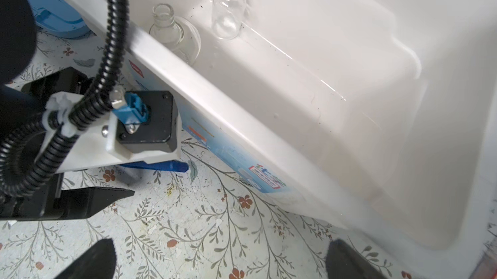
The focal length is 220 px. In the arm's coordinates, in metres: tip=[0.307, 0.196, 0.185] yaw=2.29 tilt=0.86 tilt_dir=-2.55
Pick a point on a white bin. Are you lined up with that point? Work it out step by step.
White bin: at (357, 92)
Going straight down, the gripper lands at: (198, 233)
Offset right in the picture ~ 0.212 m
Offset up in the picture ~ 0.165 m
Picture right, in the arm's axes = (cos(yaw), sin(yaw)) = (cos(2.29), sin(2.29)) = (-0.659, 0.752)
Picture up, in the arm's axes = (-sin(yaw), cos(yaw)) = (-0.752, -0.659)
Move = offset right * picture right + offset up * picture up = 0.212 * (-0.659, 0.752) + 0.165 * (-0.752, -0.659) = (-0.264, 0.051) m
New position = tip + move = (0.307, 0.196) + (-0.264, 0.051) = (0.043, 0.247) m
Length of the move = sqrt((-0.264)**2 + 0.051**2) = 0.269 m
Lined up (within 0.02 m)? 0.269 >= 0.02, so no
